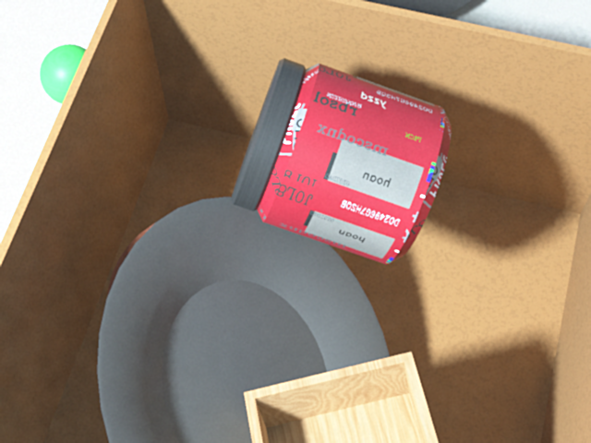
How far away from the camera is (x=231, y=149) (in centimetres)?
74.4

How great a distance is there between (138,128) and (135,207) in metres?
0.061

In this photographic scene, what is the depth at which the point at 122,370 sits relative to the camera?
0.502m

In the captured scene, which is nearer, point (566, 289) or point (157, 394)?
point (157, 394)

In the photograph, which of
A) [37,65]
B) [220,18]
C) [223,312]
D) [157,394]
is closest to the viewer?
[157,394]

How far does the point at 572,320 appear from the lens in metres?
0.639

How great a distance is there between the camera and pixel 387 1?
2.599 feet

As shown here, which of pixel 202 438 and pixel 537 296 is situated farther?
pixel 537 296

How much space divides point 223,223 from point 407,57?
14.8 centimetres

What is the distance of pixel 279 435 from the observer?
550mm

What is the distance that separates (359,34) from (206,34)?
0.328ft

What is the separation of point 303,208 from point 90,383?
0.214 meters

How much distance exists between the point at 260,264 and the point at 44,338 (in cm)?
13.2

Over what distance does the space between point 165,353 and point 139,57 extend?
21.1 centimetres

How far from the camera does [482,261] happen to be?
703 mm

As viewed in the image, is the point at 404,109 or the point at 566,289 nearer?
the point at 404,109

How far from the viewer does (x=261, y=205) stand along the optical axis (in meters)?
0.551

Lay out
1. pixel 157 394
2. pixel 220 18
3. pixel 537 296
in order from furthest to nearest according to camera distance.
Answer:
pixel 537 296
pixel 220 18
pixel 157 394

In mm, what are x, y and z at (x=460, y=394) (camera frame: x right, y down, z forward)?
(102, 107, 662)

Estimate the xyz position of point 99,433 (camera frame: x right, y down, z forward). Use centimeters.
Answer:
(-12.0, 12.9, 65.4)

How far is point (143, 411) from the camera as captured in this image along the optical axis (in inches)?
19.93

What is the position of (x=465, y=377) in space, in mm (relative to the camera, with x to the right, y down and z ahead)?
(106, 97, 668)

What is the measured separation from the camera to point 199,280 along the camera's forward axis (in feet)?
1.829
